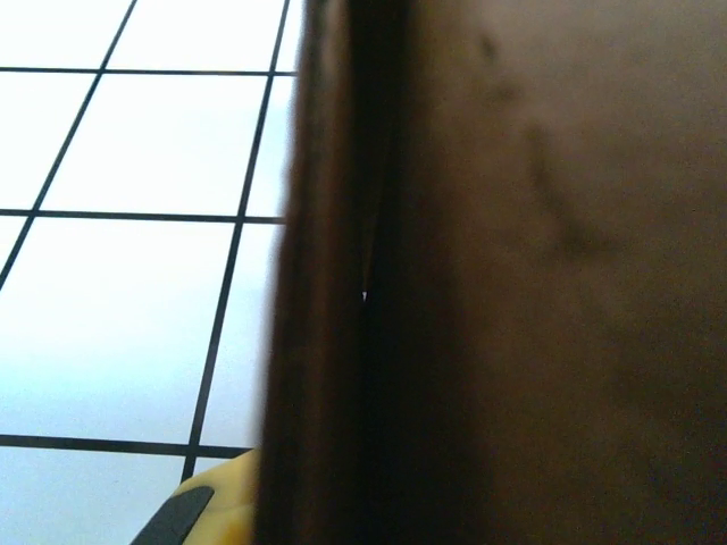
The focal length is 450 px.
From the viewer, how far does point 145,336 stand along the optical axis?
0.595 feet

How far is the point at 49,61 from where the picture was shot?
0.859 ft

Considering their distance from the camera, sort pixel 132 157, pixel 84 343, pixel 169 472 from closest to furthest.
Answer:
pixel 169 472 < pixel 84 343 < pixel 132 157

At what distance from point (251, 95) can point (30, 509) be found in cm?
20.8

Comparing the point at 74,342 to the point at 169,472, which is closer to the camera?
the point at 169,472

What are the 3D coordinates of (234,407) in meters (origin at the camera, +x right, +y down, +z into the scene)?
(-0.047, 0.049, 0.168)

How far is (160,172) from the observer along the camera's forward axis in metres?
0.221

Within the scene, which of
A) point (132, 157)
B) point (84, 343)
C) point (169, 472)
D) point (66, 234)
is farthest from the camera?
point (132, 157)

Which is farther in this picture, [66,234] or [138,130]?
[138,130]

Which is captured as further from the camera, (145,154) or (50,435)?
(145,154)

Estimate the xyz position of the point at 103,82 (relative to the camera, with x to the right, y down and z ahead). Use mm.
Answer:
(-146, -109, 252)

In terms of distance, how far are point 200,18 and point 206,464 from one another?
0.261 meters

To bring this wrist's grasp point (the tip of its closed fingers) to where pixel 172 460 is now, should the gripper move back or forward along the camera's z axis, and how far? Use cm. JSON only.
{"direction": "forward", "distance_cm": 6.6}

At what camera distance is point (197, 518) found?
0.188 feet

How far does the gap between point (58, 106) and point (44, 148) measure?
0.101 ft

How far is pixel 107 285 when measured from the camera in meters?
0.192

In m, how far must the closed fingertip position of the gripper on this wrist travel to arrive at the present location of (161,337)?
0.120

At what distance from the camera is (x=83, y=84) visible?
0.252m

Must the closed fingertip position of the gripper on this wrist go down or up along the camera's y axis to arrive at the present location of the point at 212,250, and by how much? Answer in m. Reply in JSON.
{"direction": "up", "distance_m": 0.045}

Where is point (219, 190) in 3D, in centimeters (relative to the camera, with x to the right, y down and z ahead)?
(-6.8, -4.1, 21.5)

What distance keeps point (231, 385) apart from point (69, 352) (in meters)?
0.068

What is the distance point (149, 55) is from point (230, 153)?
0.098m

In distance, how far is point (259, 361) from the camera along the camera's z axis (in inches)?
6.91

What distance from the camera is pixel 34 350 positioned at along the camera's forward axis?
0.179 m

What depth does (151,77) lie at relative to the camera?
0.254 m

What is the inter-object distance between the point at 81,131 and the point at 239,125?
3.32 inches

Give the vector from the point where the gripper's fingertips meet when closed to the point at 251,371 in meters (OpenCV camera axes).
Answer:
(-0.044, 0.003, 0.080)
